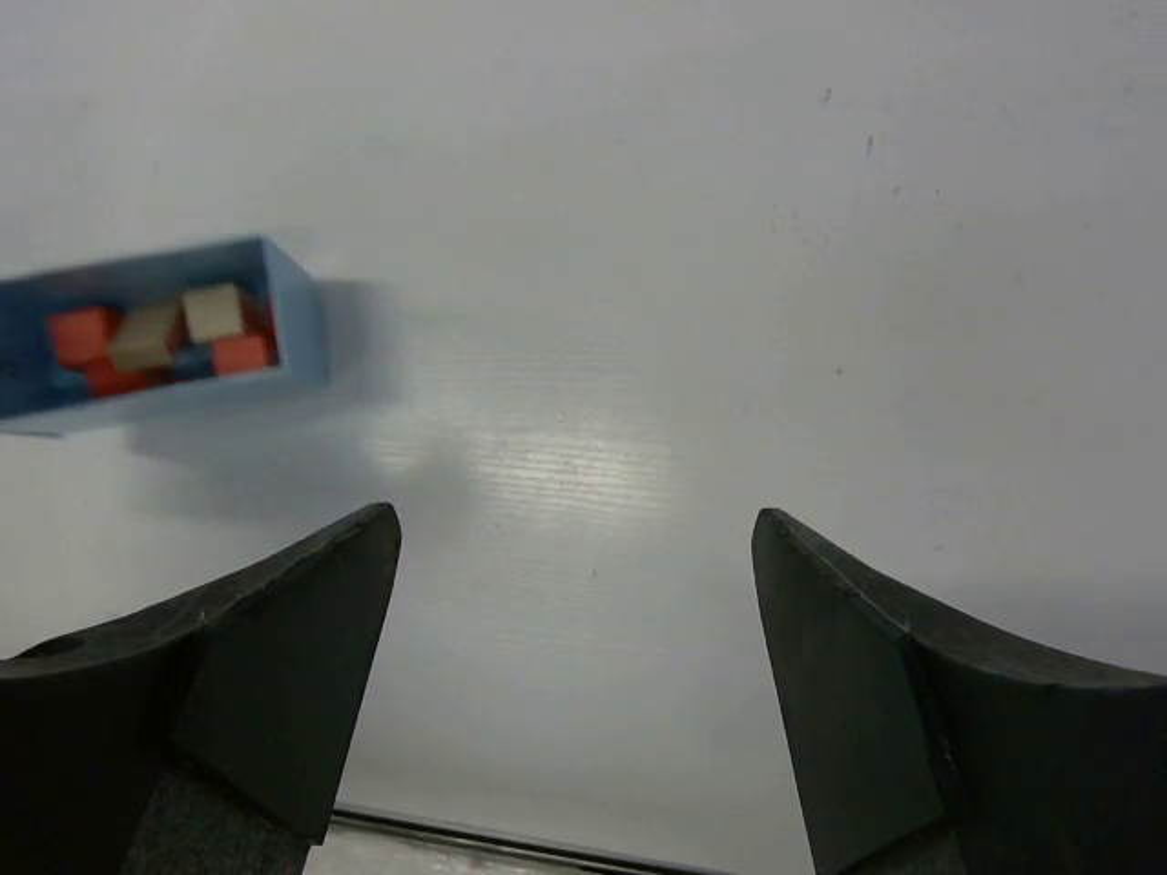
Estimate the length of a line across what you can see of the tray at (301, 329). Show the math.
Actual span ≈ 9.4 cm
Opposite edges: (143, 256), (169, 413)
Span in the image = √((169 − 143)² + (413 − 256)²) = 159 px
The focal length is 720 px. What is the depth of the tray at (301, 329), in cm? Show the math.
Distance = focal length × actual span / span in the image = 720 × 9.4 / 159 = 42.6 cm
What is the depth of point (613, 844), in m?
0.352
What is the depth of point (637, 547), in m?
0.370
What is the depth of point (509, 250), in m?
0.412
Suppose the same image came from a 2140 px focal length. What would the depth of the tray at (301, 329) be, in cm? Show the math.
Distance = focal length × actual span / span in the image = 2140 × 9.4 / 159 = 126.5 cm
